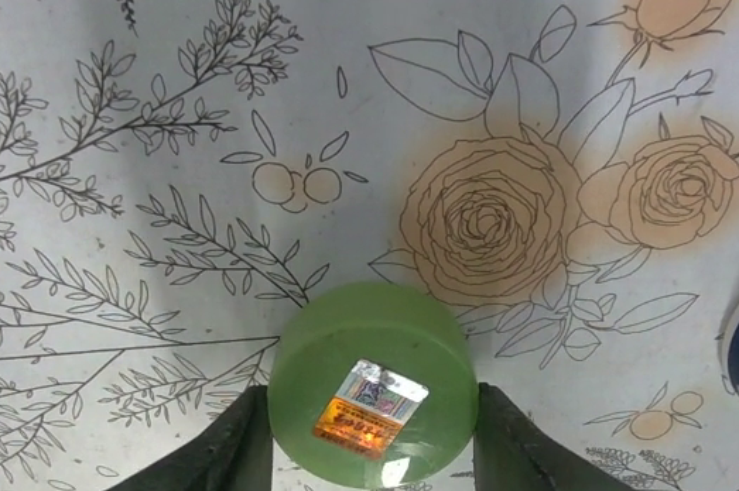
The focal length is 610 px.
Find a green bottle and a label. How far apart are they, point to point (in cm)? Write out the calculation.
Green bottle: pixel (373, 329), depth ≈ 12.8 cm
Label: pixel (373, 404), depth ≈ 13.7 cm
Difference across the image ≈ 1.7 cm
Depth difference = 13.7 - 12.8 = 0.9 cm
Straight-line distance = √(difference across the image² + depth difference²) = √(1.7² + 0.9²) = 1.9 cm
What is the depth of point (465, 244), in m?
0.140
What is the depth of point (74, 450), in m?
0.171
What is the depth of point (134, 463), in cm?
17.3
